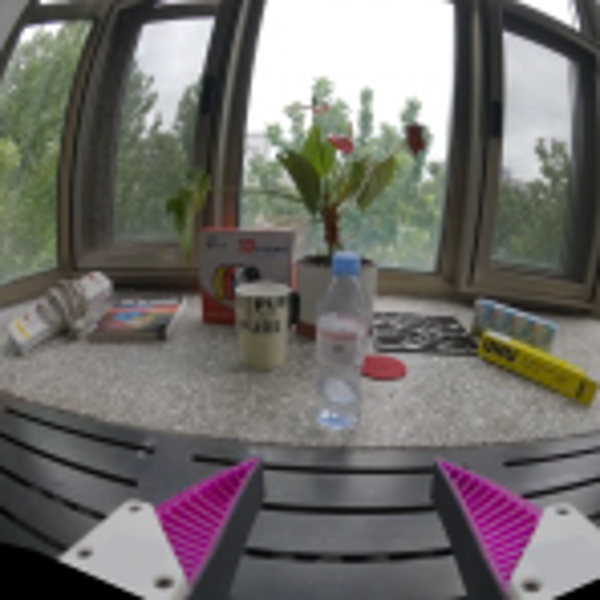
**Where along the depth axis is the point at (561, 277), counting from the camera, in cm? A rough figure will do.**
100

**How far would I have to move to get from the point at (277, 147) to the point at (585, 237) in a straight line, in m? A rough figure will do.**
1.09

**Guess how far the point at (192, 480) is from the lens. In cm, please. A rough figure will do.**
33

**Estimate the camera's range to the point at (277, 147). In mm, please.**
1006

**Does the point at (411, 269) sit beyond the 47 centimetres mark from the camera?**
yes

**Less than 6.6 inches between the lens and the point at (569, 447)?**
no

